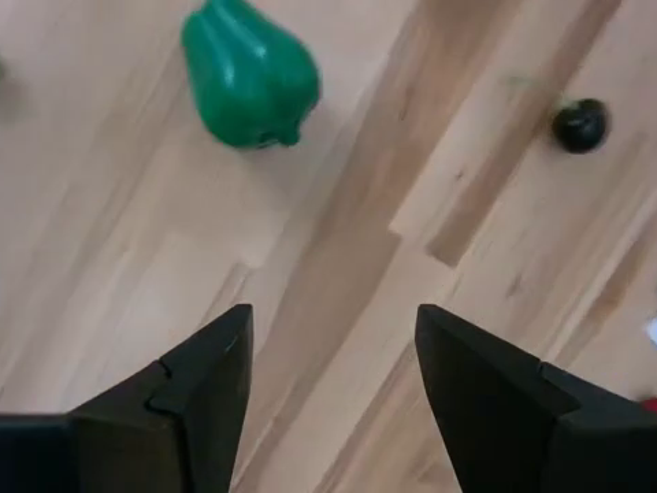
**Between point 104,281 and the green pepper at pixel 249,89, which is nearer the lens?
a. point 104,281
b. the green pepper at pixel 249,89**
b

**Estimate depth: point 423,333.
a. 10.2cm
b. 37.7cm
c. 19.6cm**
a

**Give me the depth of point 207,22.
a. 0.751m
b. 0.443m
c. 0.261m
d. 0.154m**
d

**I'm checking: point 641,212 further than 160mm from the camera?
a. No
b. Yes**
b

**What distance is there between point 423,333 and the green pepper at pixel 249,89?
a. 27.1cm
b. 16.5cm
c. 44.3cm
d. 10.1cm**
d

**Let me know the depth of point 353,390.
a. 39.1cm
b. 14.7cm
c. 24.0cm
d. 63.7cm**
c

